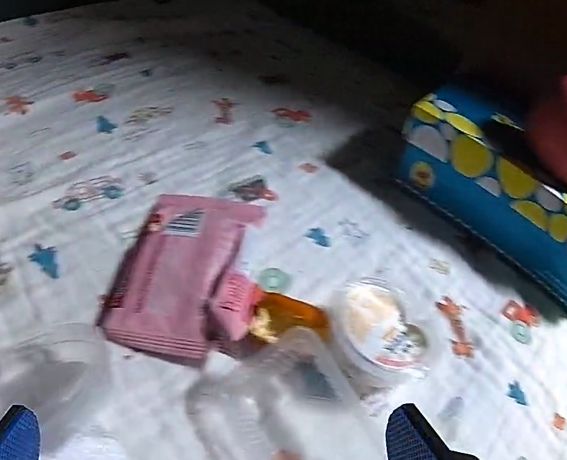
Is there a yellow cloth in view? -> nope
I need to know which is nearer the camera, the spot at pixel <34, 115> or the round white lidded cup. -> the round white lidded cup
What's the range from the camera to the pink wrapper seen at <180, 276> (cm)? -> about 24.5 cm
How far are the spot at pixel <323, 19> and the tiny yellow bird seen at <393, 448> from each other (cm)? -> I can't tell, because I don't see any tiny yellow bird.
